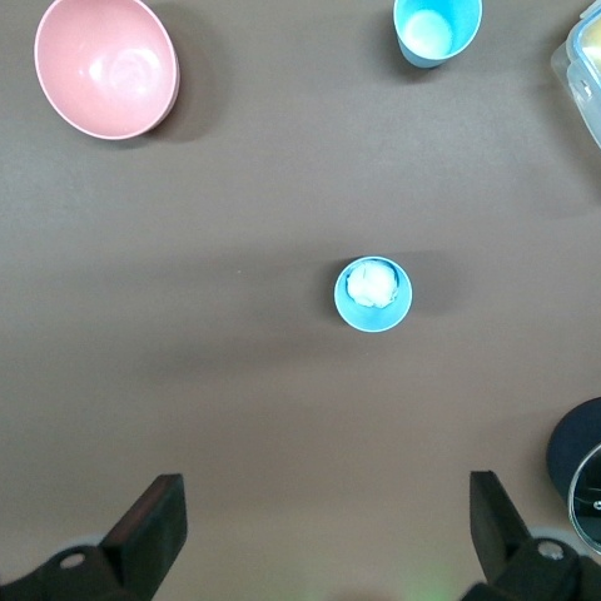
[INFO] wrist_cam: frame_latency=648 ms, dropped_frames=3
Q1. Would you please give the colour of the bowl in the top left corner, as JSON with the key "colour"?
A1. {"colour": "pink"}

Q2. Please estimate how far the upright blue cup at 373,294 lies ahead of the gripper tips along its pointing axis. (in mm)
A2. Approx. 388 mm

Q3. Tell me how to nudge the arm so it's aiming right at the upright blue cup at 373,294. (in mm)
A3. 29 mm right, 24 mm up

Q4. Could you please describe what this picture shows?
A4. A robot gripper's two dark fingers reach in from the bottom of a view looking down on a plain surface with a bowl, two cups, one of them holding something white, a partly visible clear container and a dark round object with a metallic rim.

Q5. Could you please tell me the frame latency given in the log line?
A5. The frame latency is 648 ms.

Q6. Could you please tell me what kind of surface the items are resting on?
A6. They are resting on a smooth, plain, greyish-brown surface.

